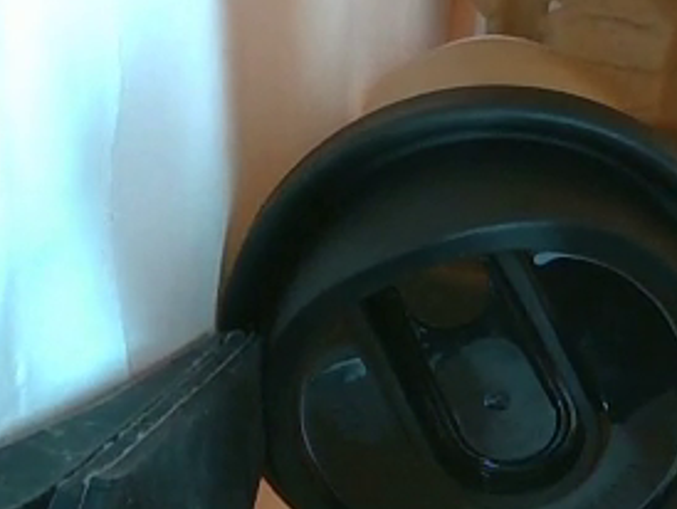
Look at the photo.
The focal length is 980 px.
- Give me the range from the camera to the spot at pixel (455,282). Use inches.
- About 5.3 in
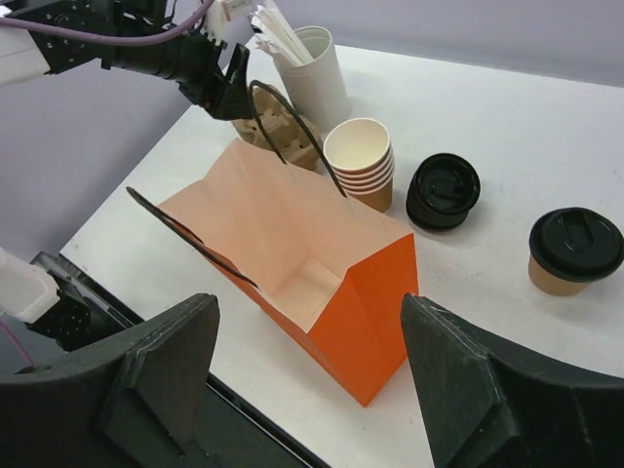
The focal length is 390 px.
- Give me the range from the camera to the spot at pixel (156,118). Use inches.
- About 34.8 in
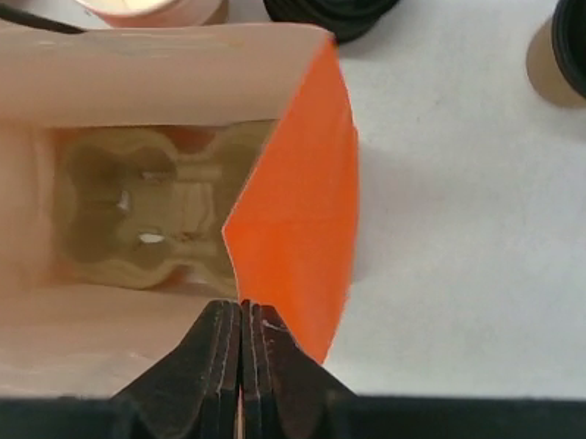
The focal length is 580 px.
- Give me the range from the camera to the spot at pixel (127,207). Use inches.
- About 15.2 in
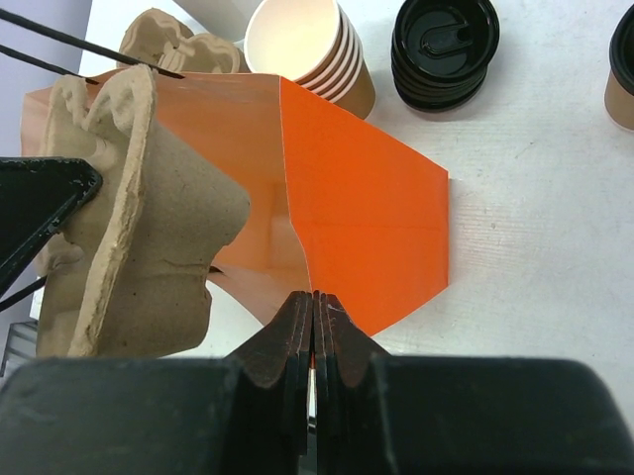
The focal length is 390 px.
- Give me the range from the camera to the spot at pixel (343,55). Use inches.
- About 12.4 in
